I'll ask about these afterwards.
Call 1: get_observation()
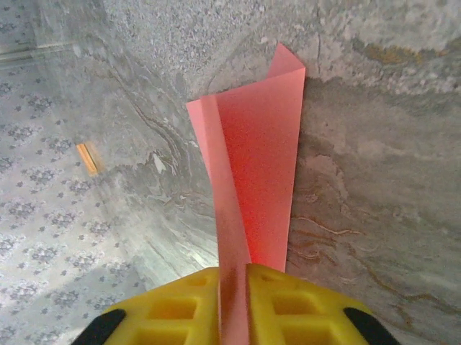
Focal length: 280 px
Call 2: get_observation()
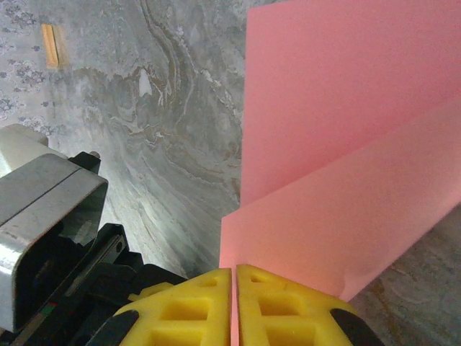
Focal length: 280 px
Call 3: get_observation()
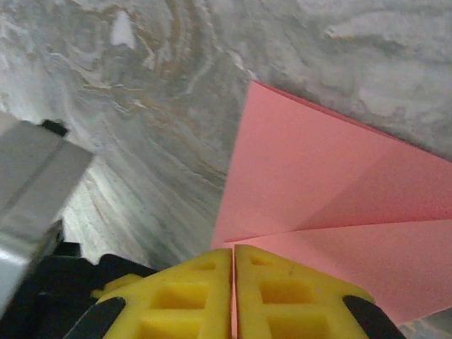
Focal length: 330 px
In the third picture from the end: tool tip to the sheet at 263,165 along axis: 28 mm
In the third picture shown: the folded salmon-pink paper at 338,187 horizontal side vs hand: right
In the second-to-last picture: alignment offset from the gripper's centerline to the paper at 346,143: 30 mm right / 47 mm up
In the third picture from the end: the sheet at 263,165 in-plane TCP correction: 11 mm right / 29 mm up
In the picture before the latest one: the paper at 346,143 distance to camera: 76 mm
